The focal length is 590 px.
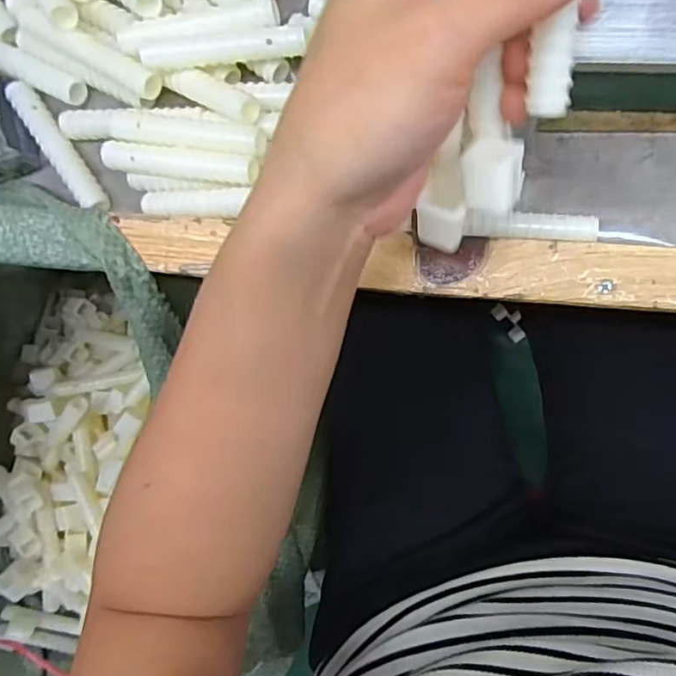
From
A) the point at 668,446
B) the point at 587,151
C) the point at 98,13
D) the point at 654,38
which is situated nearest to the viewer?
the point at 654,38

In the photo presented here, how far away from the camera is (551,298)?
263 millimetres

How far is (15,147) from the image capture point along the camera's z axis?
13.54 inches

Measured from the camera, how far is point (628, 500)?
40.3cm

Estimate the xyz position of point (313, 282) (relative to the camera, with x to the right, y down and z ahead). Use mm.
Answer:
(-6, -19, 208)

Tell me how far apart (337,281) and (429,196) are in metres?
0.052

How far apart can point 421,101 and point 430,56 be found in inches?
0.46

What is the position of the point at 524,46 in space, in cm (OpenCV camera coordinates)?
(6.3, -9.6, 19.3)

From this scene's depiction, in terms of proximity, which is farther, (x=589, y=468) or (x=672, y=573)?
(x=589, y=468)

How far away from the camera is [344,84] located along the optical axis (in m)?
0.173

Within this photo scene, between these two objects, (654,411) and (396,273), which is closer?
(396,273)

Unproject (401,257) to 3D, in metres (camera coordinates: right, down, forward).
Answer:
(0.033, -0.038, 0.282)

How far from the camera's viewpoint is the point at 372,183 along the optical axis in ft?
0.609

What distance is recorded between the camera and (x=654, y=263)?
0.819 feet

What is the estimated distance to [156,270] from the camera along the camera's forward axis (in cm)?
31.6

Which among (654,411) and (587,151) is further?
(654,411)

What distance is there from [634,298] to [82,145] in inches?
11.77

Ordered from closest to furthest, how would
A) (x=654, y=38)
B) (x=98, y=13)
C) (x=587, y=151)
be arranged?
(x=654, y=38) → (x=587, y=151) → (x=98, y=13)

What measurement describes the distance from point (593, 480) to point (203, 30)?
0.381 metres

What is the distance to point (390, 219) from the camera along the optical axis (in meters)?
0.211

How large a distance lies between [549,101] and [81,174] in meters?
0.250

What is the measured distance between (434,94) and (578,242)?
0.413 feet

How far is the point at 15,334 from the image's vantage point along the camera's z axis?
0.711 meters
